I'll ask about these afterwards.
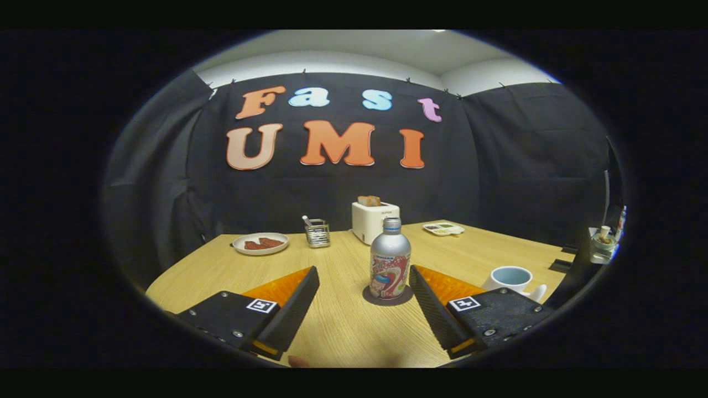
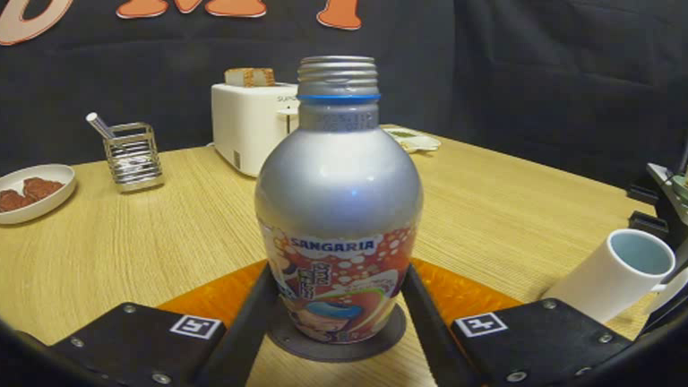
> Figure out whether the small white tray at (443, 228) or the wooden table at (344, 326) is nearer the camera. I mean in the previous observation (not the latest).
the wooden table
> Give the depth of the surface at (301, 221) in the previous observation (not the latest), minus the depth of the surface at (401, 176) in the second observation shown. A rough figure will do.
638 millimeters
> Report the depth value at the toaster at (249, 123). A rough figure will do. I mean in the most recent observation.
361 millimeters
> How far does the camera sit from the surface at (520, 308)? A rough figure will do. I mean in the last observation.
79 millimeters
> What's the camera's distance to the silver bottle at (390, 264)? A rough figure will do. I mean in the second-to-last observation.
247 millimeters
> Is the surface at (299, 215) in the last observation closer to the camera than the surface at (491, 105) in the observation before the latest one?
yes
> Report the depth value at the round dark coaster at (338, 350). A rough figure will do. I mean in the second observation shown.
144 millimeters
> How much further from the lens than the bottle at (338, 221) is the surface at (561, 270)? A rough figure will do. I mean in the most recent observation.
131 millimeters
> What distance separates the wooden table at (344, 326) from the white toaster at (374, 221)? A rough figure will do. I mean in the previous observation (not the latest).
380 millimeters
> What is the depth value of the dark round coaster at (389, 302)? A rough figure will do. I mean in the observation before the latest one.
265 millimeters
